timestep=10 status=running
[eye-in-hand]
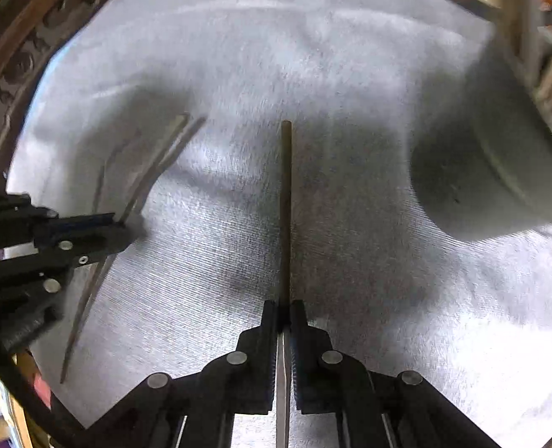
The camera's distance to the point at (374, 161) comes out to 129 mm.
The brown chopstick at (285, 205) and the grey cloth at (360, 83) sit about 93 mm from each other.
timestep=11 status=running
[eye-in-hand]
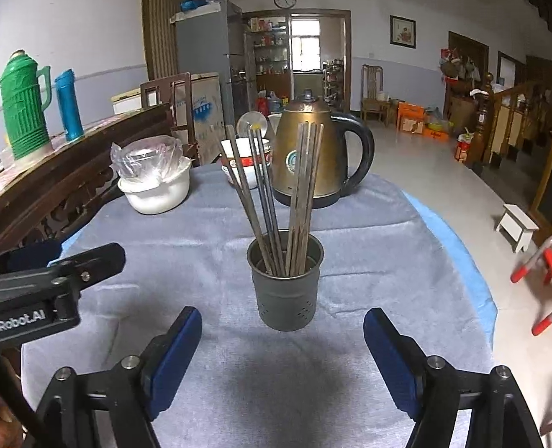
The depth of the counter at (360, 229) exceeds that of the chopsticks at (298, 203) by 171 mm.
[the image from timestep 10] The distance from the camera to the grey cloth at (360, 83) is 139 mm.
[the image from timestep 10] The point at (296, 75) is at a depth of 146 mm.
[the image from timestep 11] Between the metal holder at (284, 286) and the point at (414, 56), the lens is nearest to the metal holder at (284, 286).
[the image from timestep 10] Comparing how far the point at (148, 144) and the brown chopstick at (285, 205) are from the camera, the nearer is the brown chopstick at (285, 205).
